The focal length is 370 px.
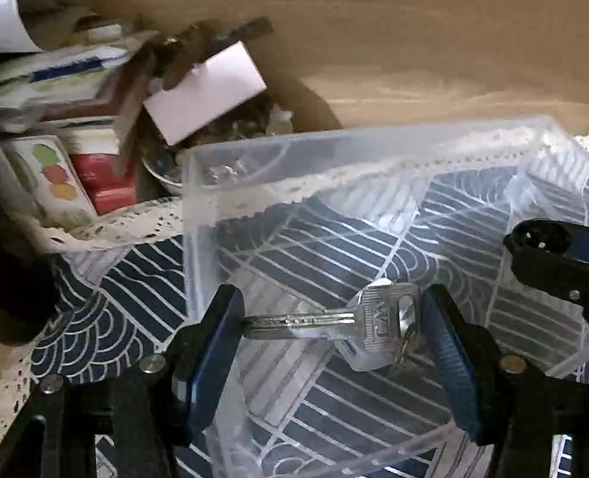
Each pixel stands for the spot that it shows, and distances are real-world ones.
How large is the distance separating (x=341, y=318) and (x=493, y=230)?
0.18m

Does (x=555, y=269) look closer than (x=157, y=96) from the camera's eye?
Yes

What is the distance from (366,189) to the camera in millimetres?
250

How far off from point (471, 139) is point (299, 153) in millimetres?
120

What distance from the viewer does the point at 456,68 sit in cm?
27.6

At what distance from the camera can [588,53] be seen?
0.847 ft

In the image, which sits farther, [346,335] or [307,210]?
[307,210]

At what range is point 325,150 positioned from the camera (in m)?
0.20

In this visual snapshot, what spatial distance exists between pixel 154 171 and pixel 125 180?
0.02m

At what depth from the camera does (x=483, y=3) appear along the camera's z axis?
0.742 feet

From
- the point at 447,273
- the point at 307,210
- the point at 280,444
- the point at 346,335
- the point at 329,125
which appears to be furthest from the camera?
the point at 329,125

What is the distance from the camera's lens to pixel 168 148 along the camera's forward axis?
21.7cm

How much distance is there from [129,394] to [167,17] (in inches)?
9.73

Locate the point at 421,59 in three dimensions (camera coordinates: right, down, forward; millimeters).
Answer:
(105, -150, 267)

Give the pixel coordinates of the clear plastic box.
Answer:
(213, 267)

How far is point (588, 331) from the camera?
0.18 meters

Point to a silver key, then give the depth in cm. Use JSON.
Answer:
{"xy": [333, 322], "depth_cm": 11.5}

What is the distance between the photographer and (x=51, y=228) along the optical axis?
192 mm

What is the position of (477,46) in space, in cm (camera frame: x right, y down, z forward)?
(15.7, -16.6, 25.8)
